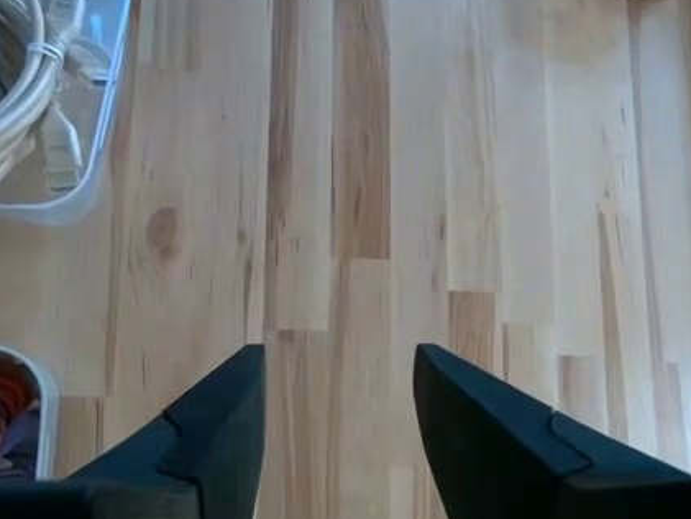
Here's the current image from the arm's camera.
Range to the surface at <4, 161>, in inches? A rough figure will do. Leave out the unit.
10

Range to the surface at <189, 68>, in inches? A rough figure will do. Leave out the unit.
14

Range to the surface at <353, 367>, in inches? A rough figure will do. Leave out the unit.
14

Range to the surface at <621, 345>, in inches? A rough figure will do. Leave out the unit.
17

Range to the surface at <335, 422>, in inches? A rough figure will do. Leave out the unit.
14

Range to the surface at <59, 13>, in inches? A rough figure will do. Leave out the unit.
10

